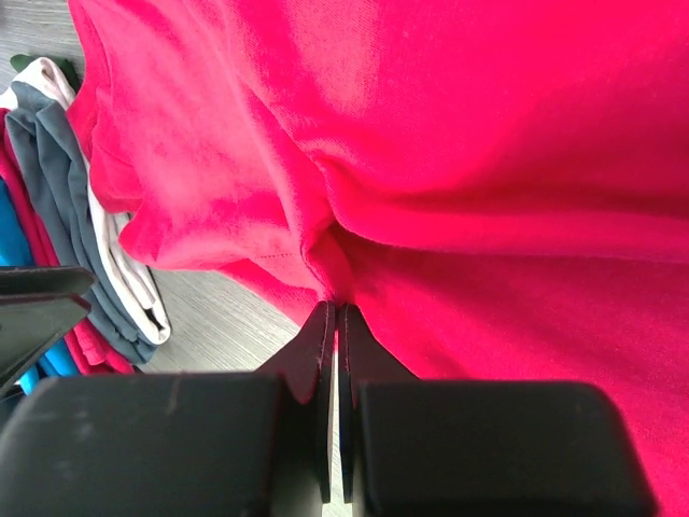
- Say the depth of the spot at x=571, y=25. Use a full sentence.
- The distance between the lens and the spot at x=571, y=25 is 87 millimeters.
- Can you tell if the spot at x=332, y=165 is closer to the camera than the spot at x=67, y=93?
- Yes
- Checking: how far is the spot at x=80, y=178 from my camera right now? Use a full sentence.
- The distance between the camera and the spot at x=80, y=178 comes out to 287 millimeters.
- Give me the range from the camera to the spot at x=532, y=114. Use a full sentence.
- In this image, the depth of the spot at x=532, y=114 is roughly 95 millimeters.
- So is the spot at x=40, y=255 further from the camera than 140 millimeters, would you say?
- Yes
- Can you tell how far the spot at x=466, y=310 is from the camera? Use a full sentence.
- Looking through the camera, the spot at x=466, y=310 is about 136 millimeters away.
